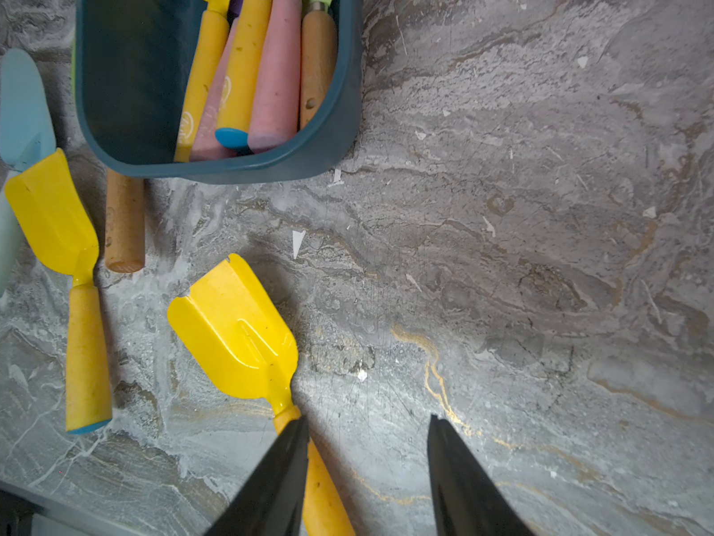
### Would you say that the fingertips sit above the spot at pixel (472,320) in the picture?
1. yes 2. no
2

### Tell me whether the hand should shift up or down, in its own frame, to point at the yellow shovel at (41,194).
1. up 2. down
1

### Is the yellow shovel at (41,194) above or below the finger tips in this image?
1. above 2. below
1

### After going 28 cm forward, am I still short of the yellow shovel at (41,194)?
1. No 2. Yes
1

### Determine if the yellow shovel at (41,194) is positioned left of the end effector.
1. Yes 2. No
1

